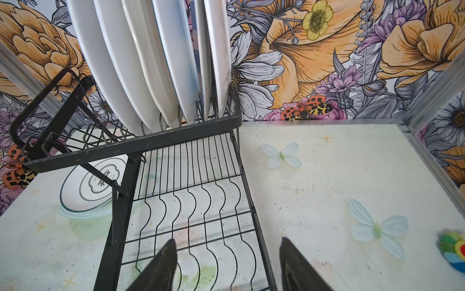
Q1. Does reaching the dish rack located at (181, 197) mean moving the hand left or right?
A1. Left

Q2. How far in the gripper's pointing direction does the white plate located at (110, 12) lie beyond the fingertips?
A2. 10.2 cm

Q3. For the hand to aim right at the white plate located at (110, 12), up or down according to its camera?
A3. Up

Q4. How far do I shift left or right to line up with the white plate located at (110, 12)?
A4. Left: 9.0 cm

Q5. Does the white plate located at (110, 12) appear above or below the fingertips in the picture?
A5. Above

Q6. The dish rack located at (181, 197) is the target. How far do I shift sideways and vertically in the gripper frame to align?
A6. Left: 11.0 cm, down: 18.2 cm

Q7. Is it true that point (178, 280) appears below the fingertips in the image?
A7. Yes

